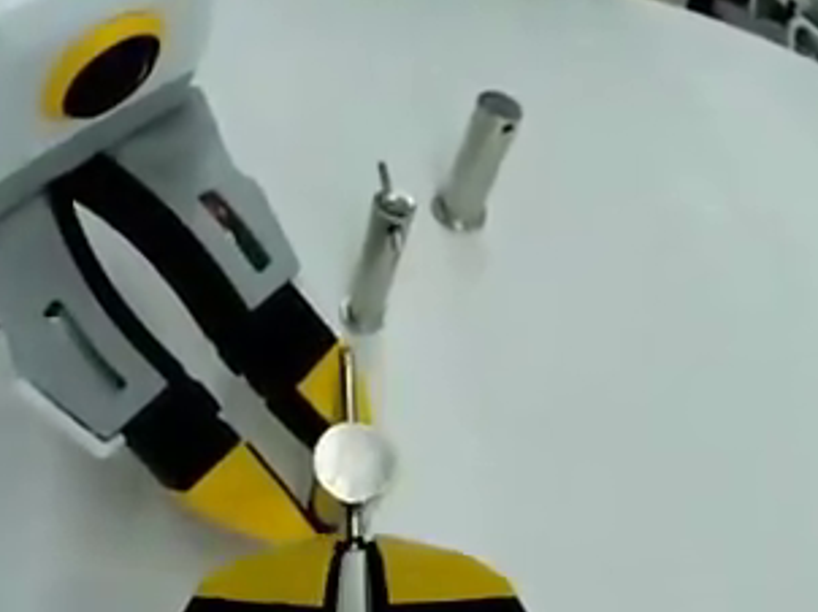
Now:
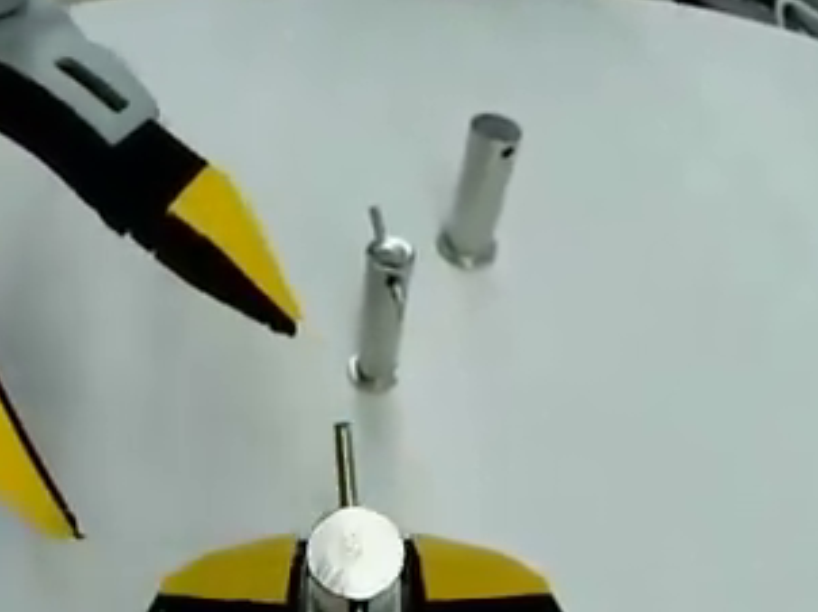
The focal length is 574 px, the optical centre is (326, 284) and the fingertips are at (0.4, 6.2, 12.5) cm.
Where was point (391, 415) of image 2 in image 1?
[376, 355]
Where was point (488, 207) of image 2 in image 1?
[483, 176]
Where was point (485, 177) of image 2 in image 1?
[484, 149]
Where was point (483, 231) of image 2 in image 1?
[475, 198]
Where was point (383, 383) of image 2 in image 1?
[370, 325]
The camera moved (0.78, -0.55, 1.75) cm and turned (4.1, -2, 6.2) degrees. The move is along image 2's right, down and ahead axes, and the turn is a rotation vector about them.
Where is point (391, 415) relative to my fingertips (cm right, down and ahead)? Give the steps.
Same point in image 1: (376, 355)
Lens distortion: too large to triangulate
Estimated depth ~ 19.4 cm
Right of the camera = (x - centre x) * depth / focal length = (391 - 326) * 19.4 / 574 = 2.2 cm
Down from the camera = (y - centre y) * depth / focal length = (415 - 284) * 19.4 / 574 = 4.4 cm
Offset = (right, down, depth) - fingertips = (2.2, 4.4, 19.4) - (0.4, 6.2, 12.5) = (1.8, -1.8, 6.9) cm
Between the fingers? no
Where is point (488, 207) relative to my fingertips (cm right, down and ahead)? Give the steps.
Same point in image 1: (483, 176)
Lens distortion: small
Corrected for the turn = (483, 176) rotated by (-4.1, 2, -6.2) degrees = (492, 200)
Disparity in y = 200 - 207 = -7 px, too small to triangulate
Estimated depth ~ 21.7 cm
Right of the camera ~ 6.3 cm
Down from the camera ~ -3.0 cm
Offset = (right, down, depth) - fingertips = (6.3, -3.0, 21.7) - (0.4, 6.2, 12.5) = (5.9, -9.2, 9.2) cm
Between the fingers? no
